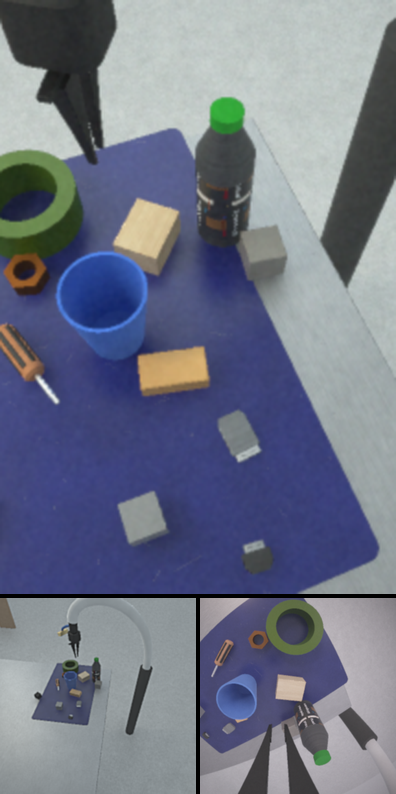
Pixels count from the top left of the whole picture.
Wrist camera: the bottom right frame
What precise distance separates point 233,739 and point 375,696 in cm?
169.4

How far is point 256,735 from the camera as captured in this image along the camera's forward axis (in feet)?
1.205

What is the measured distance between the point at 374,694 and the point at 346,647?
2.517 feet

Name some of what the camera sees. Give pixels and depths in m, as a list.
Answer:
- plug [229, 728]: 0.329 m
- bottle [312, 732]: 0.228 m
- cup [238, 697]: 0.275 m
- nut [252, 639]: 0.233 m
- screwdriver [223, 654]: 0.230 m
- block [290, 688]: 0.279 m

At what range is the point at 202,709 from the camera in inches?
11.46

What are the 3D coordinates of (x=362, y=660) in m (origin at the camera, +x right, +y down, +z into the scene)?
(0.725, -0.378, 1.230)

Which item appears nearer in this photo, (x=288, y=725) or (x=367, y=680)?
(x=288, y=725)

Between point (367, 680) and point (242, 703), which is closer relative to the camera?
point (242, 703)

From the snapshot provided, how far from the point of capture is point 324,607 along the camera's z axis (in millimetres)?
938

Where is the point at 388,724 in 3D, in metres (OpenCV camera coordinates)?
(1.640, 0.485, 1.821)

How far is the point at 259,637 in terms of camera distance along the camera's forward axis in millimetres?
253

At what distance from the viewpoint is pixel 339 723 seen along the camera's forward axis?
1.536 meters

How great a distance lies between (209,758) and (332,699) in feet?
1.776

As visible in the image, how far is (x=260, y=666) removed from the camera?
281mm

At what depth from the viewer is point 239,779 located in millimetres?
1821

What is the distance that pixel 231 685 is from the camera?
0.837 ft

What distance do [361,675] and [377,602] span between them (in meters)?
0.928

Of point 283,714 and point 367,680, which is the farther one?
point 367,680
